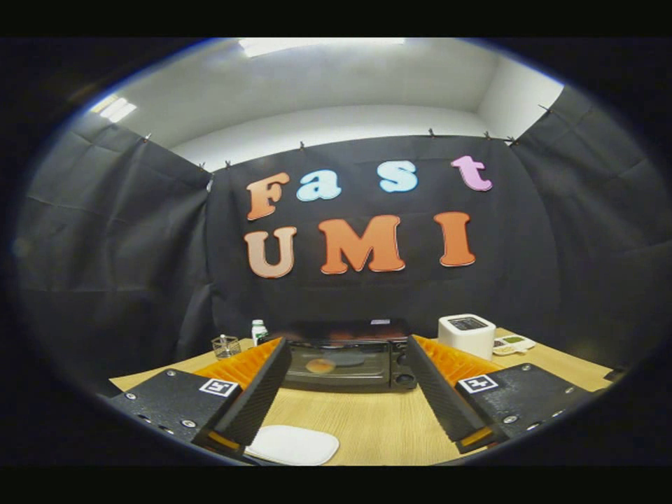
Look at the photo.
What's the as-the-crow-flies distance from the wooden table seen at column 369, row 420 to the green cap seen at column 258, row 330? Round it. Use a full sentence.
Measured in 3D, the distance from the wooden table seen at column 369, row 420 to the green cap seen at column 258, row 330 is 17in.
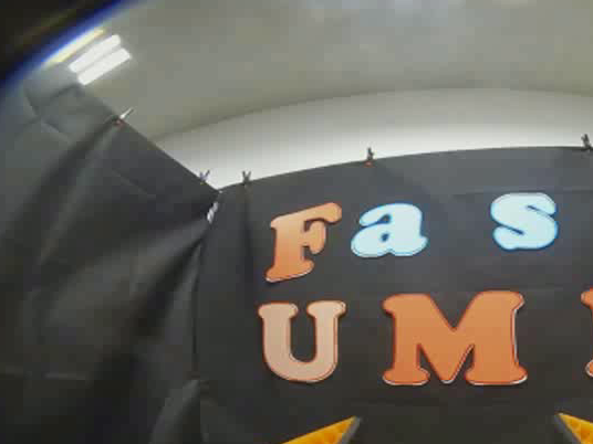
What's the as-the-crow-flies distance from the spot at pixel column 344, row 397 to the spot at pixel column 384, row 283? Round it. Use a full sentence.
Measured in 3D, the distance from the spot at pixel column 344, row 397 to the spot at pixel column 384, row 283 is 14in.
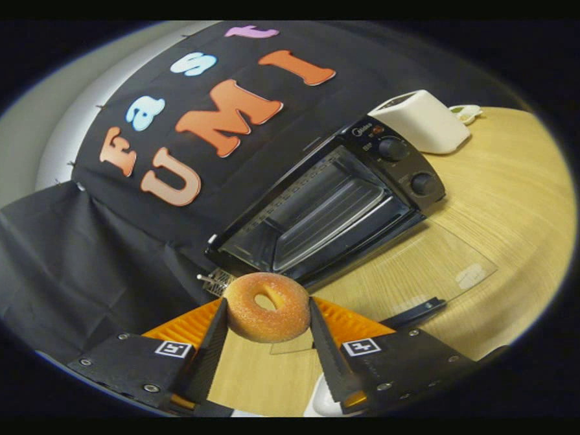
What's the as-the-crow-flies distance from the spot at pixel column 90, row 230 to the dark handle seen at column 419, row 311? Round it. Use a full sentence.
Measured in 3D, the distance from the spot at pixel column 90, row 230 to the dark handle seen at column 419, row 311 is 50in.
